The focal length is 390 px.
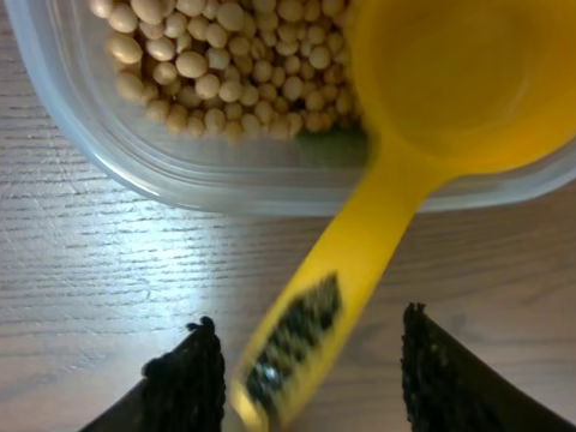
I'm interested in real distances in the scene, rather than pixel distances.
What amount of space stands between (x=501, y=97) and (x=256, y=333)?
0.175m

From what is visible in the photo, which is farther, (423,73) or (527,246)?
(527,246)

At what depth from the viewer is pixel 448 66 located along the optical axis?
0.107m

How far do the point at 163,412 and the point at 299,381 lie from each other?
0.045m

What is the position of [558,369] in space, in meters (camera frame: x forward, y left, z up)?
(0.308, -0.221, -0.125)

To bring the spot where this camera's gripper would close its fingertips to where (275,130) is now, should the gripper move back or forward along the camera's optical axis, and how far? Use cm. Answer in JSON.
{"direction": "forward", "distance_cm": 2.3}

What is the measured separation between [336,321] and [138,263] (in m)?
0.127

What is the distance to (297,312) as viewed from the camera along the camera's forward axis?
0.098 meters

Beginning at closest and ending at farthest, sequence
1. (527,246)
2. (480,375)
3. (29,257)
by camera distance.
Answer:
(480,375) < (29,257) < (527,246)

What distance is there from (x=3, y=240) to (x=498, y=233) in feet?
0.828

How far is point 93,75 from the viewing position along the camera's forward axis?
3.44 inches

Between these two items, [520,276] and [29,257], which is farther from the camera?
[520,276]

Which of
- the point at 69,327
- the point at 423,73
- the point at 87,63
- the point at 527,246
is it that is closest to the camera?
the point at 87,63

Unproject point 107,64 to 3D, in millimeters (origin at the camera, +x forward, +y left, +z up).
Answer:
(91, 42, 35)

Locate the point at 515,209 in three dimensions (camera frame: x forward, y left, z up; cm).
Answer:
(21.6, -13.0, 0.4)

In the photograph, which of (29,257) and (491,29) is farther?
(29,257)

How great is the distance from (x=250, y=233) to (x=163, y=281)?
5.1 centimetres

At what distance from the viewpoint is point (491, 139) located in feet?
0.351

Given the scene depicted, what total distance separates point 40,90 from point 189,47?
0.126 feet

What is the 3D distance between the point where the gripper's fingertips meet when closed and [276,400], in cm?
1.5

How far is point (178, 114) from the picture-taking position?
10.5 centimetres

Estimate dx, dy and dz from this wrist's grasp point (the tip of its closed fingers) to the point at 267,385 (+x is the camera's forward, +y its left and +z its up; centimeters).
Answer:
(0.5, 0.8, -0.9)

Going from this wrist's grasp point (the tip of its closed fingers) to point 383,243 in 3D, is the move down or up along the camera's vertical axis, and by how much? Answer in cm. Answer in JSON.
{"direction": "up", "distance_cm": 2.8}

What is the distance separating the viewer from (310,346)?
0.318 feet

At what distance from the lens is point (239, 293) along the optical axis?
0.690 feet

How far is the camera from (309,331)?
3.81 inches

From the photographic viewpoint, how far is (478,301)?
250 mm
